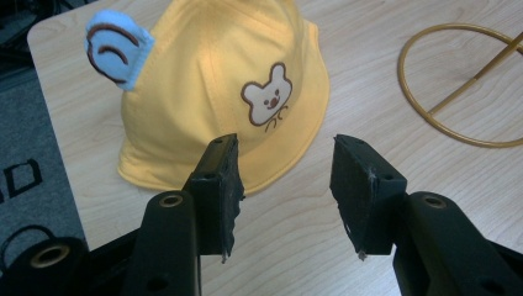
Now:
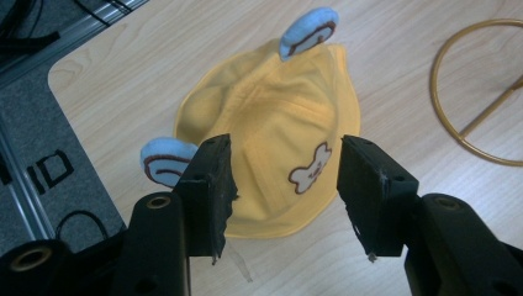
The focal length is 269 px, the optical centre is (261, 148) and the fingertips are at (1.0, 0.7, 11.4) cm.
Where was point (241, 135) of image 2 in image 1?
[194, 40]
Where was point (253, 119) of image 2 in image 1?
[210, 27]
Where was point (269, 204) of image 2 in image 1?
[218, 121]
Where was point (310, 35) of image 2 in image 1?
out of view
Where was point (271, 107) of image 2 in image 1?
[230, 19]
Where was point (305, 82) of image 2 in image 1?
out of view
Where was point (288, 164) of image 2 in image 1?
[241, 76]
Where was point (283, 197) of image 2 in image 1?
[235, 118]
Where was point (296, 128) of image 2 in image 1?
[254, 44]
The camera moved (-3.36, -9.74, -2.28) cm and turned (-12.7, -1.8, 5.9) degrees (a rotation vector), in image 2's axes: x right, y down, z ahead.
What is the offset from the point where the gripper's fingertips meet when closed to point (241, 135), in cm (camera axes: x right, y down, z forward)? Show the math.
Match in image 1: (194, 40)
Lens distortion: small
Without the rotation = (194, 40) rotated by (12.7, 1.8, -5.9) degrees = (180, -28)
Shift in y = -28 − 135 = -163 px
Pixels from centre = -28 − 148 = -176 px
Depth = (focal length × move down − pixels from centre × move ahead) / shift = (269 × (-9.74) − (-176) × (-2.28)) / (-163) = (-2620.06 − 401.28) / (-163) = -3021.34 / (-163) = 18.5 cm
Right of the camera = (x − centre x) × depth / focal length = (241 − 261) × 18.5 / 269 = -1.4 cm
Down from the camera = (y − centre y) × depth / focal length = (135 − 148) × 18.5 / 269 = -0.9 cm
From the fingertips = (right, down, depth) − fingertips = (-1.4, -0.9, 18.5) − (1.0, 0.7, 11.4) = (-2.4, -1.6, 7.1) cm
Between the fingers? no
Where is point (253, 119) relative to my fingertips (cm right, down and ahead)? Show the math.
Match in image 1: (210, 27)
Lens distortion: small
Without the rotation = (210, 27) rotated by (12.7, 1.8, -5.9) degrees = (195, -46)
Shift in y = -46 − 119 = -165 px
Pixels from centre = -46 − 148 = -194 px
Depth = (focal length × move down − pixels from centre × move ahead) / shift = (269 × (-9.74) − (-194) × (-2.28)) / (-165) = (-2620.06 − 442.32) / (-165) = -3062.38 / (-165) = 18.6 cm
Right of the camera = (x − centre x) × depth / focal length = (253 − 261) × 18.6 / 269 = -0.6 cm
Down from the camera = (y − centre y) × depth / focal length = (119 − 148) × 18.6 / 269 = -2.0 cm
From the fingertips = (right, down, depth) − fingertips = (-0.6, -2.0, 18.6) − (1.0, 0.7, 11.4) = (-1.6, -2.7, 7.2) cm
Between the fingers? no
